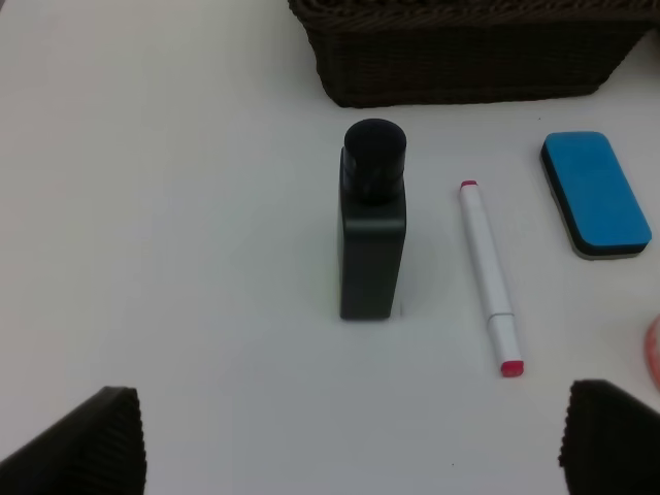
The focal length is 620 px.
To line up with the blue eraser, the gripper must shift right.
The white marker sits thirty-one centimetres from the gripper's fingertips.
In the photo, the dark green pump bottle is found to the right of the gripper.
